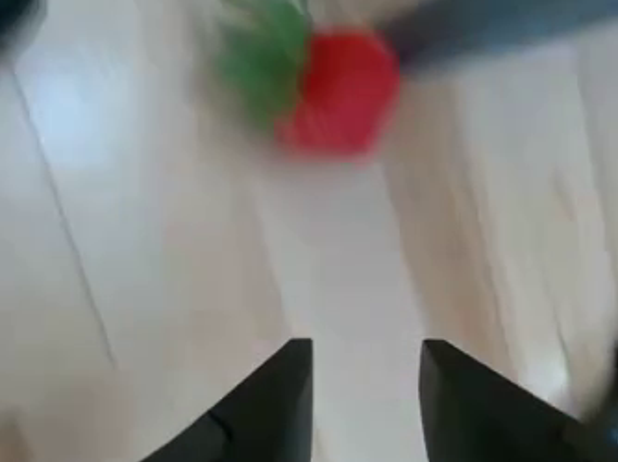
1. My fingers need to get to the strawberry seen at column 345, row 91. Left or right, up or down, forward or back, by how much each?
Left by 3 mm; up by 44 mm; forward by 46 mm
